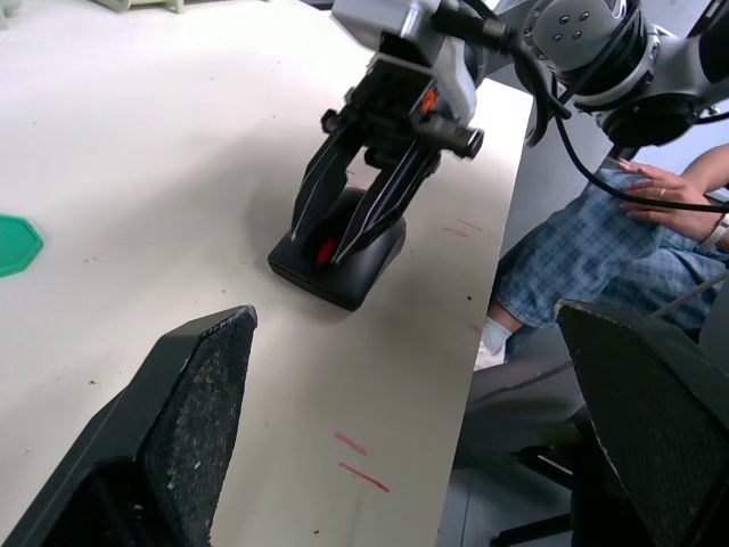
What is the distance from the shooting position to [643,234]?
2.700ft

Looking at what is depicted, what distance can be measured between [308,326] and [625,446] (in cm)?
16.8

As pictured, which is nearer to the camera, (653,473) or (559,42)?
(653,473)

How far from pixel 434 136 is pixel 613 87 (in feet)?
0.549

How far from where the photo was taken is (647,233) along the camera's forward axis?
0.822 m

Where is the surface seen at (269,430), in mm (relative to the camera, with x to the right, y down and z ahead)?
(-40, 61, 183)

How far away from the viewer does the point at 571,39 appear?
10.73 inches

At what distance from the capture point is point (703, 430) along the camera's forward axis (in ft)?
0.201

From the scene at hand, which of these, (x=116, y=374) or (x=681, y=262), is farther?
(x=681, y=262)

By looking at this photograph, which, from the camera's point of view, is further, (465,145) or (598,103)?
(598,103)

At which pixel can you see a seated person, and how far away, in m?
(592, 245), 0.846 m

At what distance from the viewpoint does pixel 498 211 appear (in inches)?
15.09

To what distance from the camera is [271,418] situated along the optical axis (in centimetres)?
18.7

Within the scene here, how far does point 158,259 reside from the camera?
0.236 meters

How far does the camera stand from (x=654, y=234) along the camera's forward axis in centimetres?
82.3

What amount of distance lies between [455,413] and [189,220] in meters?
0.184

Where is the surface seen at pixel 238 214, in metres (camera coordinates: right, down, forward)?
(-0.080, -0.041, 0.279)

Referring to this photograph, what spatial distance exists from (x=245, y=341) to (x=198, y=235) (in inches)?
7.02
